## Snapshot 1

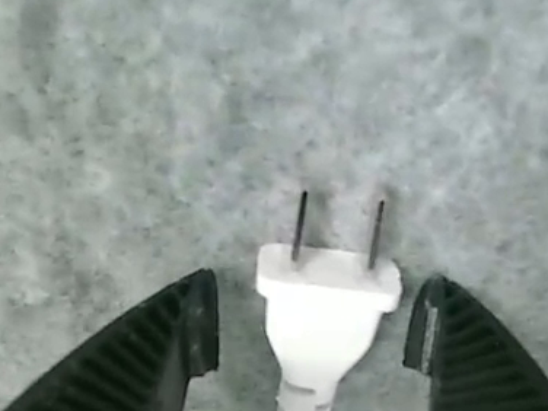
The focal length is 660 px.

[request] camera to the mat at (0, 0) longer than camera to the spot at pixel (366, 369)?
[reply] Nope.
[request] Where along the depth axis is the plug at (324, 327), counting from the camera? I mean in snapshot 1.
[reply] Roughly 4.7 inches.
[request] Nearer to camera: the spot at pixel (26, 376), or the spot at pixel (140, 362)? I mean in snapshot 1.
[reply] The spot at pixel (140, 362).
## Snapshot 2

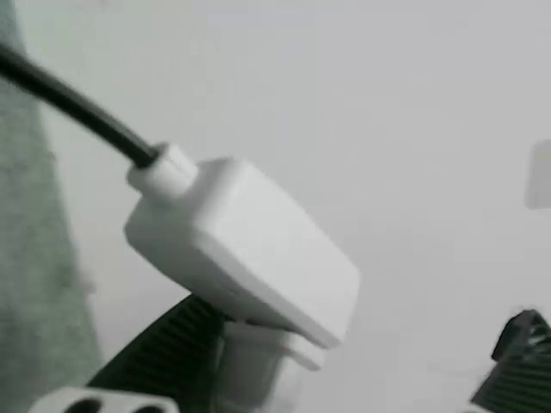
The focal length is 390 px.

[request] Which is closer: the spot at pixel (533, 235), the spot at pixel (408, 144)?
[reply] The spot at pixel (408, 144).
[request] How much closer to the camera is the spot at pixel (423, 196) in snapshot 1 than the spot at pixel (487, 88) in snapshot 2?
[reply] 8.2 inches.
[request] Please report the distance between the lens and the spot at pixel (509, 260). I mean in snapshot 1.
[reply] Roughly 4.5 inches.
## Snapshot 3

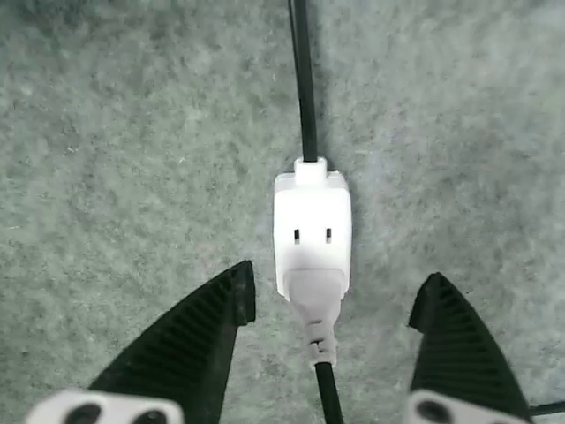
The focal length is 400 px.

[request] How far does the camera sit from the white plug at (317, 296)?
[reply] Roughly 6.0 inches.
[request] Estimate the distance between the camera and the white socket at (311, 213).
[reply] Roughly 5.8 inches.
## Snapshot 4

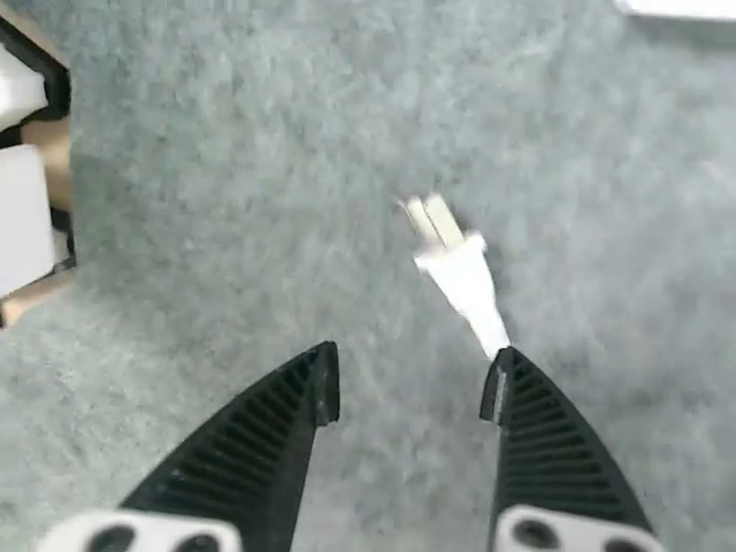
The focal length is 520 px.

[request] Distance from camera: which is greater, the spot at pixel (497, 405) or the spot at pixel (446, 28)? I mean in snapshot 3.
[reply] The spot at pixel (446, 28).
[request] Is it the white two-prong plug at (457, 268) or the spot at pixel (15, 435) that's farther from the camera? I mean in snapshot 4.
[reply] The spot at pixel (15, 435).
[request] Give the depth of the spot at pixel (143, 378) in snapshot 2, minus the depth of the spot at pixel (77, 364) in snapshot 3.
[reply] -4.9 inches.
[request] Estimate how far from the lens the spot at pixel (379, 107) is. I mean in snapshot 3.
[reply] Roughly 5.9 inches.
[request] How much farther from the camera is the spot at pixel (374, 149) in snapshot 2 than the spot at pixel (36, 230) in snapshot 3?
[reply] 4.6 inches.
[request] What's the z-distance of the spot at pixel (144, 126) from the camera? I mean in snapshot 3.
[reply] Roughly 6.0 inches.
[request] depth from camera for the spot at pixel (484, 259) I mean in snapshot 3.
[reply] Roughly 7.0 inches.
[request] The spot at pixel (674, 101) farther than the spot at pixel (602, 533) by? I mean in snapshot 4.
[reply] Roughly 2.4 inches.
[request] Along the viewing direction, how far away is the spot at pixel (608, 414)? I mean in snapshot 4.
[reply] Roughly 6.9 inches.
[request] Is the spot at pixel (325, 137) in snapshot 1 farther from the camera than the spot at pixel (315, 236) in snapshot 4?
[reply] Nope.
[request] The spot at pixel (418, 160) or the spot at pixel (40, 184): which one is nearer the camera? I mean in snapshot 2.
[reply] The spot at pixel (40, 184).
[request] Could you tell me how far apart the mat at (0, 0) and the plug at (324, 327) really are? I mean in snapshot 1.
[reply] Roughly 3.1 inches.
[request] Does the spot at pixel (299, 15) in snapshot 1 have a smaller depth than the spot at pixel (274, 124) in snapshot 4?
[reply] Yep.
